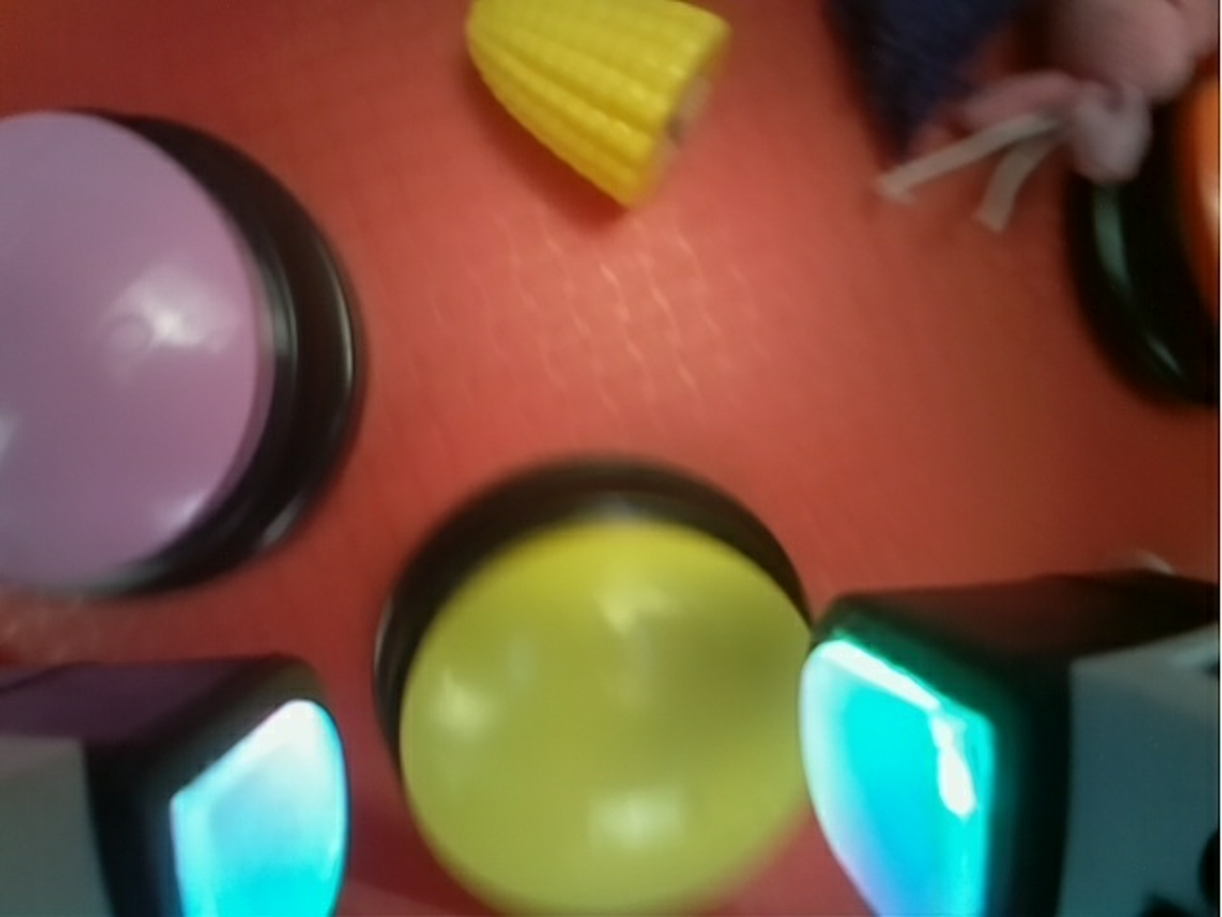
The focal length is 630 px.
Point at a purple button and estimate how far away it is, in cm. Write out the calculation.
Position in the image: (134, 310)
Endpoints: (136, 134), (136, 562)
Span in the image = 562 - 134 = 428 px
Real span ~ 6.0 cm
Distance = focal length * real span / span in the image = 630 * 6.0 / 428 = 8.8 cm
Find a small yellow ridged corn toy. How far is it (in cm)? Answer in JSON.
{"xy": [604, 77], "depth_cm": 9.3}
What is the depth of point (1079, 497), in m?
0.140
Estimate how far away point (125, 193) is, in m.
0.081
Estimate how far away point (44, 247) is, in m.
0.079
